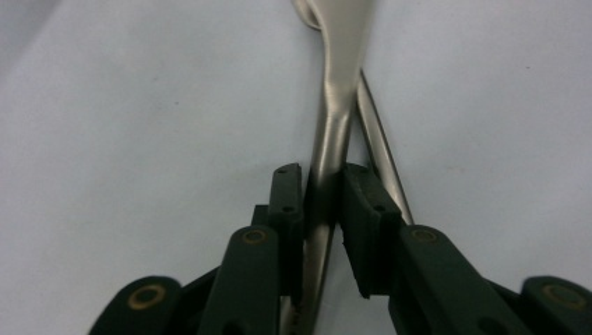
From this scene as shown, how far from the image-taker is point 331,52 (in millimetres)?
100

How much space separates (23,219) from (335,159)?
0.117m

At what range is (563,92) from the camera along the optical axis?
0.340ft

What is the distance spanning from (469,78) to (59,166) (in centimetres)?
14.9

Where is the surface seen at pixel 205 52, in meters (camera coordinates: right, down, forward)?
(-0.031, -0.040, 0.104)

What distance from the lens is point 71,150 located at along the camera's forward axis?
0.357 feet

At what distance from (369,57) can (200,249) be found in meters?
0.091

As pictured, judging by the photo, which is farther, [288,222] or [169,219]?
[169,219]

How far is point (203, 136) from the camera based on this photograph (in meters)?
0.107

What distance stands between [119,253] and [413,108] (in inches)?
4.71

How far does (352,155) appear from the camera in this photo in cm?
9.6

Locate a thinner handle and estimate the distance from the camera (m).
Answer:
[380,152], 0.106 m

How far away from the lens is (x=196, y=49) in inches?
4.11

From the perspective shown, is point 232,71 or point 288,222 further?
point 232,71

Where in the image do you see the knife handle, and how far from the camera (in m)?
(330, 126), 0.095 m

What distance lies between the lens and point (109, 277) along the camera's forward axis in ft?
0.373

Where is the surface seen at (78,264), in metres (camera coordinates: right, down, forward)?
(-0.082, 0.036, 0.113)

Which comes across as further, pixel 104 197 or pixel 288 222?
pixel 104 197

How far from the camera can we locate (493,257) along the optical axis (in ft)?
0.362
